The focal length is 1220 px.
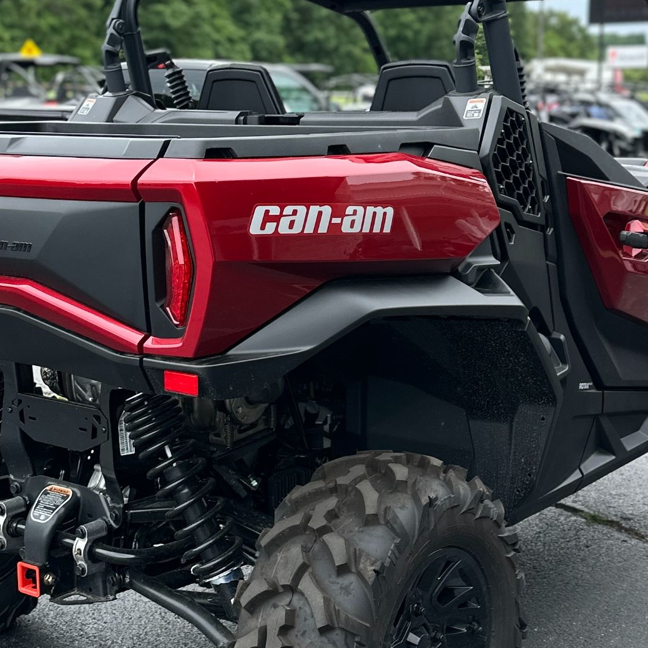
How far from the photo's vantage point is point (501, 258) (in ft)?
9.46

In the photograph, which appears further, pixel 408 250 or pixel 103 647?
pixel 103 647

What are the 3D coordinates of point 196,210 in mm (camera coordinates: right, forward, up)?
(-231, 2195, 205)

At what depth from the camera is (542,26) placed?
3072 inches

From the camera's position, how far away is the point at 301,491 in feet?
8.64

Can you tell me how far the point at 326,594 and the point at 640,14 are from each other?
2965 millimetres

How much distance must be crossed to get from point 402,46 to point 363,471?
43248mm

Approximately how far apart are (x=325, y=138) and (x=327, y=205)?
163 mm

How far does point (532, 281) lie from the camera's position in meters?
3.05

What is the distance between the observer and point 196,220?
7.21 feet

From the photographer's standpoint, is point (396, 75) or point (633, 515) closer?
point (396, 75)

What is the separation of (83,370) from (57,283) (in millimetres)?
179

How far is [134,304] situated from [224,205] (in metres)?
0.27

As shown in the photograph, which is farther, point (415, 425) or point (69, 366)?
point (415, 425)

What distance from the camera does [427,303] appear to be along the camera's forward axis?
97.7 inches

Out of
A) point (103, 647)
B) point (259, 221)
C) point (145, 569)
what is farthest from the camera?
point (103, 647)

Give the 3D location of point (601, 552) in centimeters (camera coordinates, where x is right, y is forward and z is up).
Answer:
(100, 447, -82)

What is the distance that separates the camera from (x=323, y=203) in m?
2.32

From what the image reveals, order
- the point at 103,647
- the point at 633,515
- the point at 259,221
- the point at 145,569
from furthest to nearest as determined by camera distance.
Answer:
1. the point at 633,515
2. the point at 103,647
3. the point at 145,569
4. the point at 259,221

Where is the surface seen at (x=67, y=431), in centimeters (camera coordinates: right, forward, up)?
(-60, 283, -25)

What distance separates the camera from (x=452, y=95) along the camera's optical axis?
295 cm

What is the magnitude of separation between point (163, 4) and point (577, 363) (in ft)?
182

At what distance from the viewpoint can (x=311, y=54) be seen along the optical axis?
70843mm
